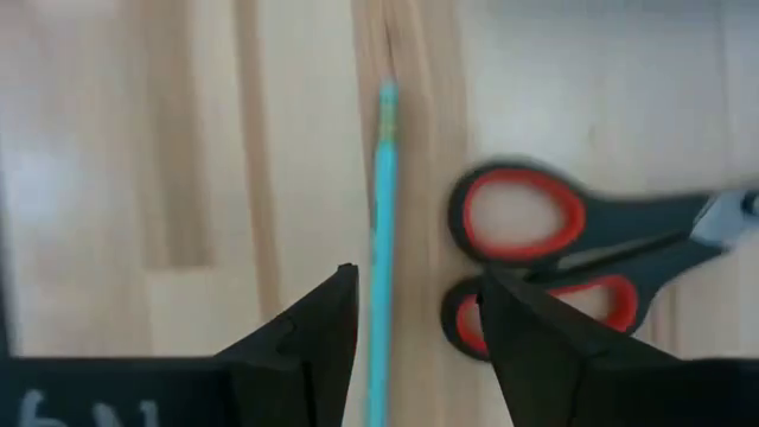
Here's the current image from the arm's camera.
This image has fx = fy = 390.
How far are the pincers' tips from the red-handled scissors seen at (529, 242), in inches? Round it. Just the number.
2
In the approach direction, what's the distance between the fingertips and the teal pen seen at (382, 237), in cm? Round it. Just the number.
3
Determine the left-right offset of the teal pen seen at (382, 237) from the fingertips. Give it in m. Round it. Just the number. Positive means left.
0.01
